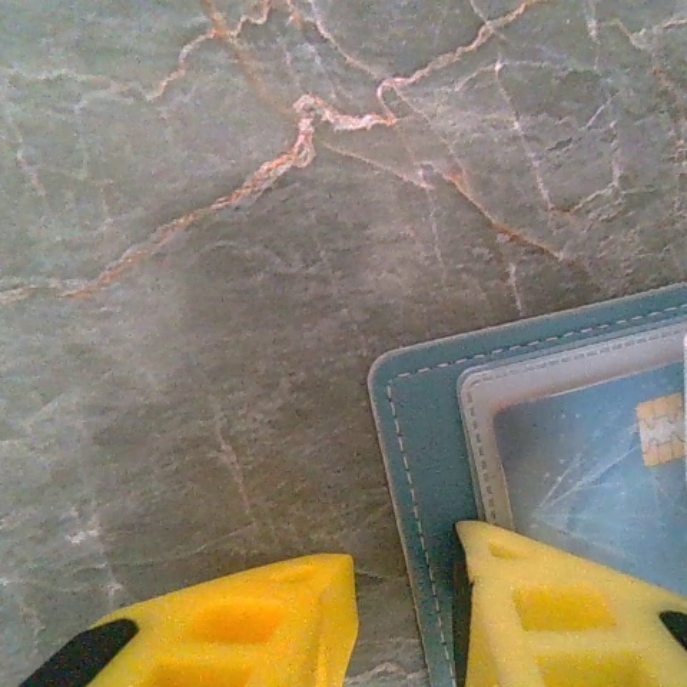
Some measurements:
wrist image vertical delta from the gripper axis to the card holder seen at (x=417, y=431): up by 2.0 cm
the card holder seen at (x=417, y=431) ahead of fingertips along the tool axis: 0.7 cm
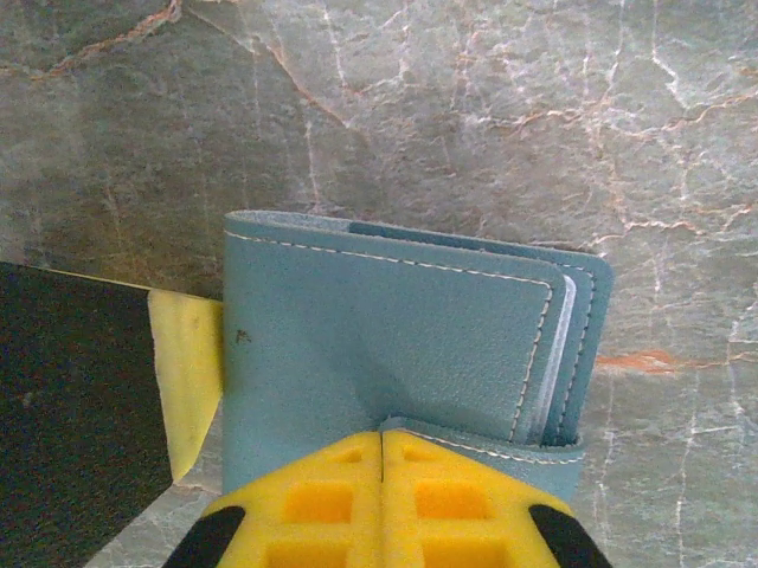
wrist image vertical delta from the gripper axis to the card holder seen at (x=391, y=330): up by 2.4 cm
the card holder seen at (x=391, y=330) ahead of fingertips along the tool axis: 0.9 cm
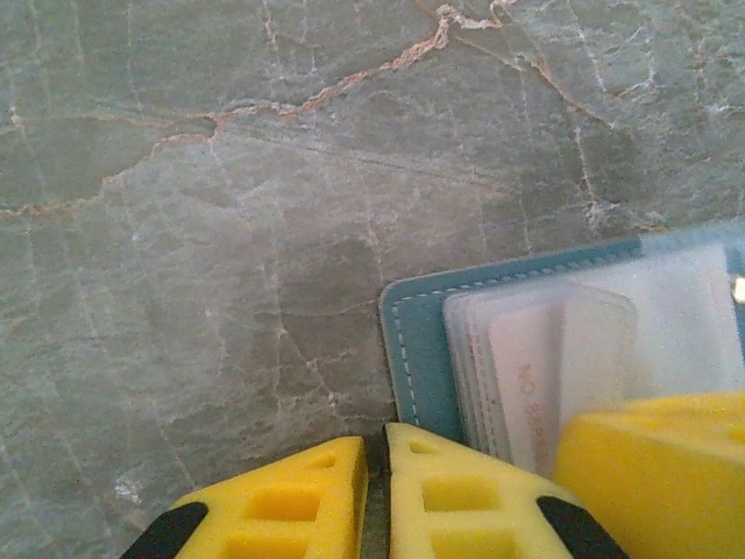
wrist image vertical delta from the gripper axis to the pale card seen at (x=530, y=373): up by 1.6 cm
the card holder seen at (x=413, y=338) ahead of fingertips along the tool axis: 1.2 cm
